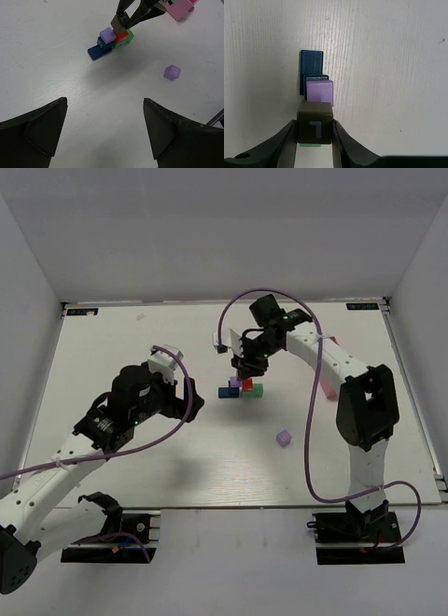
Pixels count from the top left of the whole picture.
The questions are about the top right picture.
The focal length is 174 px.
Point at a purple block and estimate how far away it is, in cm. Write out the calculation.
Location: (319, 92)
Endpoints: (306, 93), (333, 92)
Apparent span = √((333 - 306)² + (93 - 92)²) = 27 px
Physical span ≈ 3.0 cm
Distance from the camera = focal length × physical span / apparent span = 174 × 3.0 / 27 = 19.3 cm
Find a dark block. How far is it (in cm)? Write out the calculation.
Location: (315, 127)
Endpoints: (314, 143), (315, 101)
Apparent span = √((315 - 314)² + (143 - 101)²) = 42 px
Physical span ≈ 3.7 cm
Distance from the camera = focal length × physical span / apparent span = 174 × 3.7 / 42 = 15.3 cm
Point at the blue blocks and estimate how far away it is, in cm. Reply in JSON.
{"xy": [312, 67], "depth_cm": 23.1}
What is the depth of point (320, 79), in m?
0.206
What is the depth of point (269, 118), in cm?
25.4
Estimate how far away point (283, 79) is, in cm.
24.3
